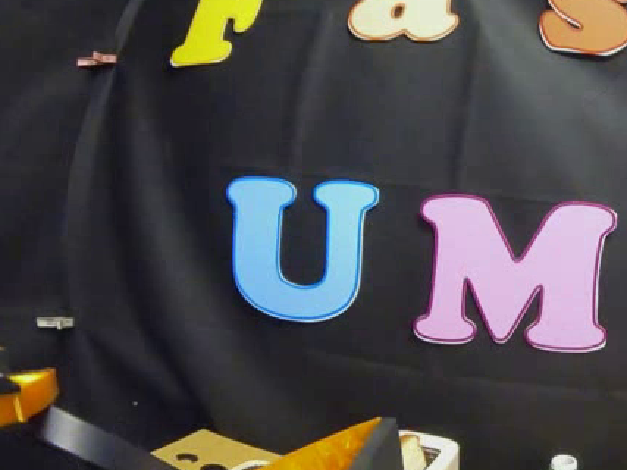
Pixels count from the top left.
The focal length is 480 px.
Measured from the camera, the surface at x=414, y=216 is 34.4 in away.
The distance between the camera and the surface at x=489, y=241 comes out to 32.2 in.
Out of the surface at x=156, y=351 and the surface at x=461, y=43, closest to the camera is the surface at x=461, y=43.
The z-distance from the camera to the surface at x=266, y=414 is 37.4 in.
The depth at the surface at x=555, y=112 is 30.8 in.
